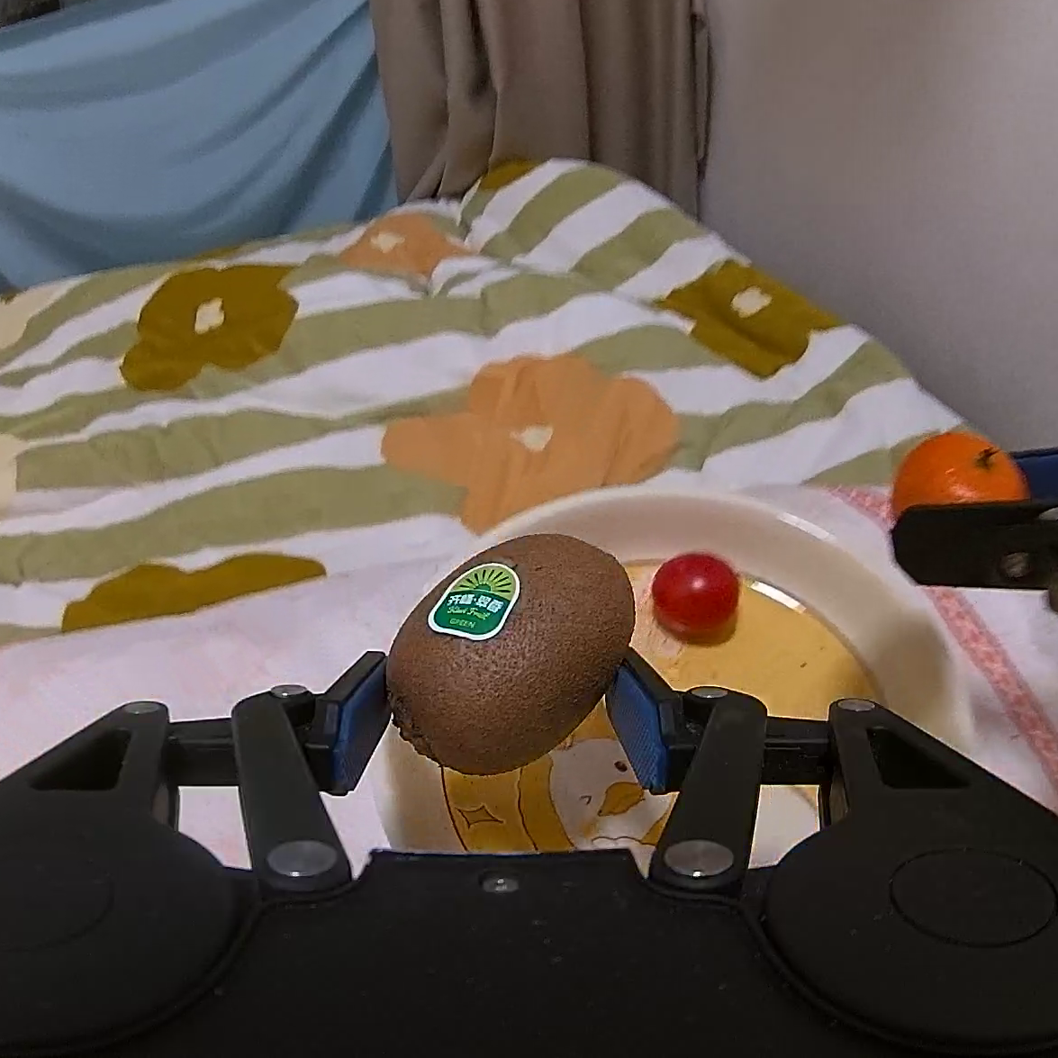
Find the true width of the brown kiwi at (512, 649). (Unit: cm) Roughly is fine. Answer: 4 centimetres
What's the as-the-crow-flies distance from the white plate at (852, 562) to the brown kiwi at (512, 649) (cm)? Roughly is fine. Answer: 17 centimetres
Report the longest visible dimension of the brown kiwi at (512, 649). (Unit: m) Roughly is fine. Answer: 0.06 metres
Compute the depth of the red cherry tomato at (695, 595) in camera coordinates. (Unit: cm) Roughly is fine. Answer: 24 centimetres
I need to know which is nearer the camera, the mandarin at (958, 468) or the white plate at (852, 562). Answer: The mandarin
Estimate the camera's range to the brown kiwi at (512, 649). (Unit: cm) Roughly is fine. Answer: 13 centimetres
